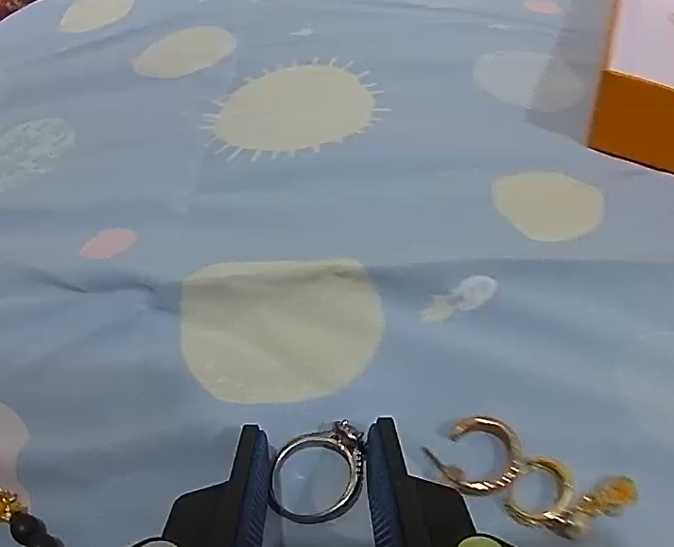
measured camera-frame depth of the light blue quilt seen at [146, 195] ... 194 mm.
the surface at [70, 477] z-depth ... 127 mm.
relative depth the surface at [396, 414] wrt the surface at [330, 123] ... -79 mm.
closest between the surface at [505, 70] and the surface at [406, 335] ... The surface at [406, 335].
